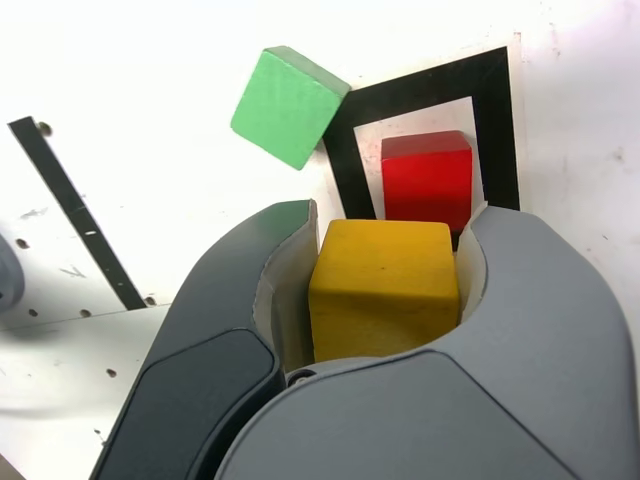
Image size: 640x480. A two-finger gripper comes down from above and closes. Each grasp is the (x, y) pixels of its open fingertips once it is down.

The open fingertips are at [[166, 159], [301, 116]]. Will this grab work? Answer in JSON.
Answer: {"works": false, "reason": "finger_hits_object"}

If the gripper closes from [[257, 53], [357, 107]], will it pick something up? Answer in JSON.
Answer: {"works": true}

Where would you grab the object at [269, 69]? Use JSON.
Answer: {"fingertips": [[243, 68], [348, 134]]}

